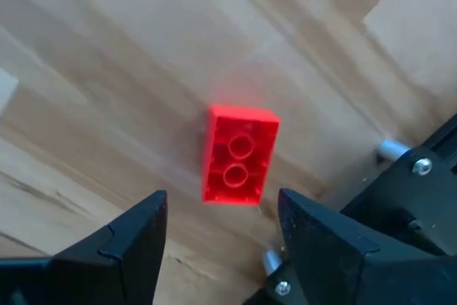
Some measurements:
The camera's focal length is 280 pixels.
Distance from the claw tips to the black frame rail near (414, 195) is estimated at twelve centimetres.
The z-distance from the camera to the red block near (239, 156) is fourteen centimetres.
